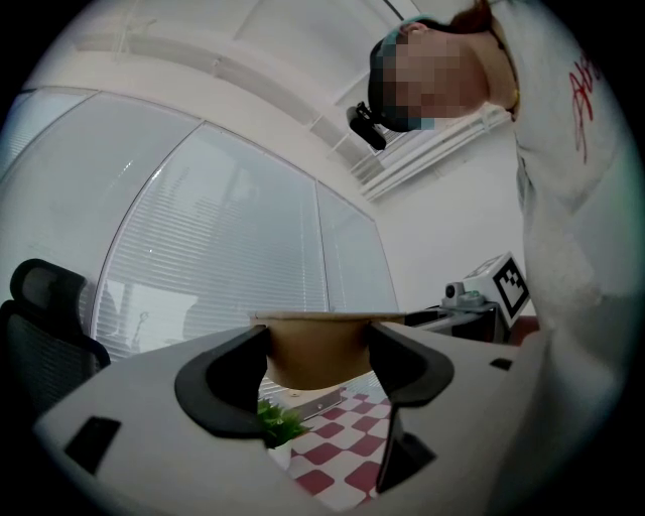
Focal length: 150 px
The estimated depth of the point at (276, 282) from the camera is 745 mm.
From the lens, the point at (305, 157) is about 1440 mm away.
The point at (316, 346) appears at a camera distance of 80 mm.
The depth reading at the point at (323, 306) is 887 mm.
